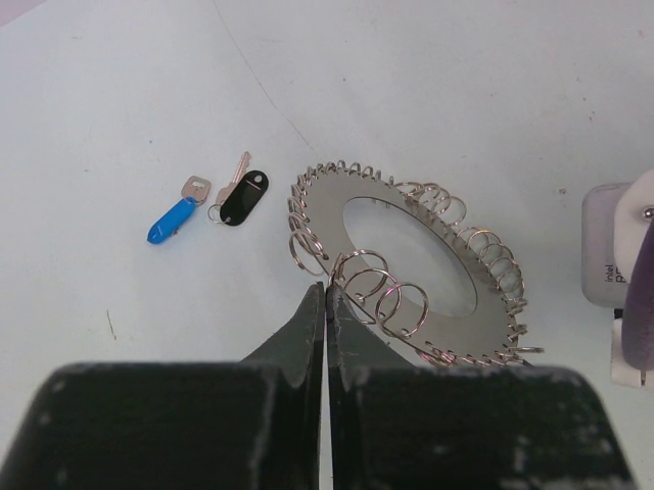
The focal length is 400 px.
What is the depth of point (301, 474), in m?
0.066
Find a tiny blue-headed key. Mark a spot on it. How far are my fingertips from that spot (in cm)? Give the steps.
Where the fingertips would meet: pixel (325, 295), depth ≈ 14.9 cm
Tiny blue-headed key: pixel (196, 189), depth ≈ 32.1 cm
Forward = object depth - fingertip depth = 32.1 - 14.9 = 17.2 cm
Right of the fingertips ≈ -10.6 cm
Down from the fingertips ≈ -6.5 cm
Distance = sqrt(forward^2 + right^2 + down^2) = sqrt(17.2^2 + (-10.6)^2 + (-6.5)^2) = 21.2 cm
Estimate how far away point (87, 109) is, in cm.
37.6
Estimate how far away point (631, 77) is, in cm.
27.1
